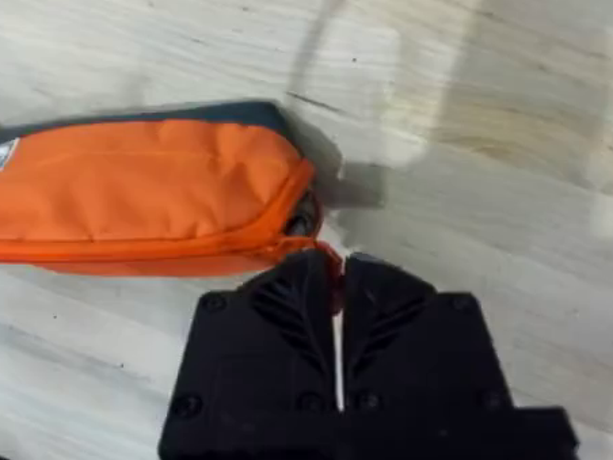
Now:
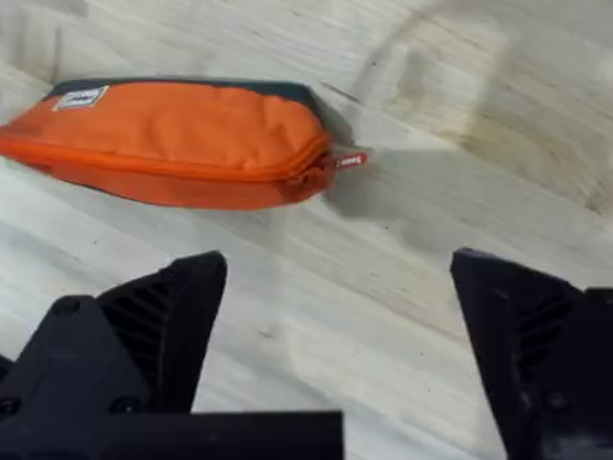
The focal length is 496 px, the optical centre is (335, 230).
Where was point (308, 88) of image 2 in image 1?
[274, 103]
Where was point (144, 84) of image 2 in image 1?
[61, 130]
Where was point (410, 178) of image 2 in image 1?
[422, 201]
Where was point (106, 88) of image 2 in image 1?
[16, 143]
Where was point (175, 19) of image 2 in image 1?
[94, 38]
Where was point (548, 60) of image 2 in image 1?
[594, 22]
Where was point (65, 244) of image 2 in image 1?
[22, 323]
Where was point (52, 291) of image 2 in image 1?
[20, 375]
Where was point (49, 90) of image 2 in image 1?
out of view
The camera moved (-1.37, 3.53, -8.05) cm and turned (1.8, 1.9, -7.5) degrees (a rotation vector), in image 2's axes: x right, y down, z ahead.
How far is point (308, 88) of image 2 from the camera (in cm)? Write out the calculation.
In image 1: (274, 103)
Lens distortion: small
Without the rotation = (274, 103) rotated by (-1.8, -1.9, 7.5) degrees = (274, 111)
Parallax in x = 274 - 308 = -34 px
Pixels from centre = 274 - 335 = -61 px
Depth = (focal length * move right - pixels from centre * move ahead) / parallax = (496 * (-1.37) - (-61) * (-8.05)) / (-34) = (-679.52 - 491.05) / (-34) = -1170.57 / (-34) = 34.4 cm
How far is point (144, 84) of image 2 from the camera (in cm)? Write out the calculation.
In image 1: (61, 130)
Lens distortion: small
Without the rotation = (61, 130) rotated by (-1.8, -1.9, 7.5) degrees = (56, 108)
Parallax in x = 56 - 144 = -88 px
Pixels from centre = 56 - 335 = -279 px
Depth = (focal length * move right - pixels from centre * move ahead) / parallax = (496 * (-1.37) - (-279) * (-8.05)) / (-88) = (-679.52 - 2245.95) / (-88) = -2925.47 / (-88) = 33.2 cm
